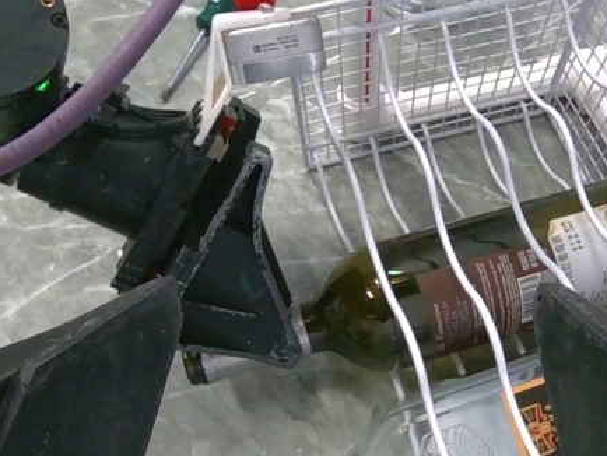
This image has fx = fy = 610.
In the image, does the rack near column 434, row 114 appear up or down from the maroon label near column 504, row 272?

up

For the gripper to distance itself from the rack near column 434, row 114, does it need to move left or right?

left

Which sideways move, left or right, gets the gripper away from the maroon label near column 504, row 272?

left

